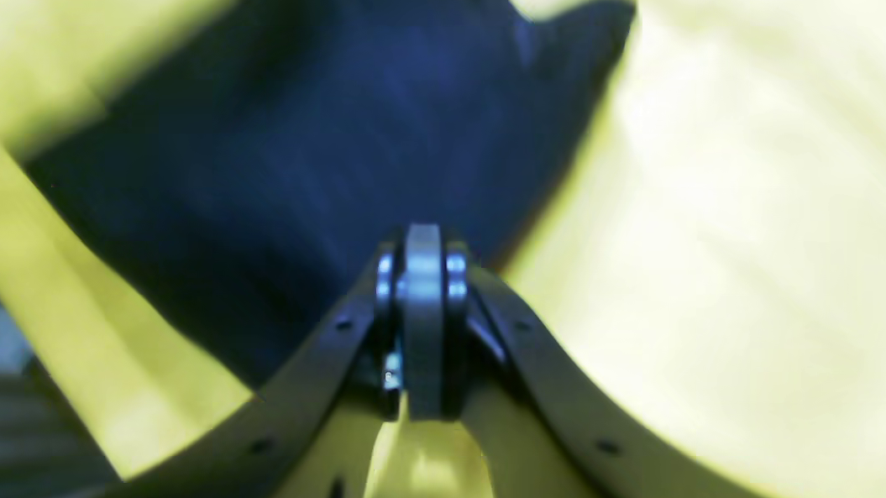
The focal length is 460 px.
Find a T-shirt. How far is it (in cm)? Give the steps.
Position in the image: (311, 181)
Opposite edges: (147, 299), (512, 5)
Size in pixels = sqrt((512 - 147)^2 + (299 - 5)^2) = 469 px
Real size ≈ 26.8 cm
Distance = focal length * real size / size in pixels = 460 * 26.8 / 469 = 26.3 cm
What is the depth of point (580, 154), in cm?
26.3
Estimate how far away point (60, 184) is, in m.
0.249
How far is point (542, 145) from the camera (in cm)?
26.2
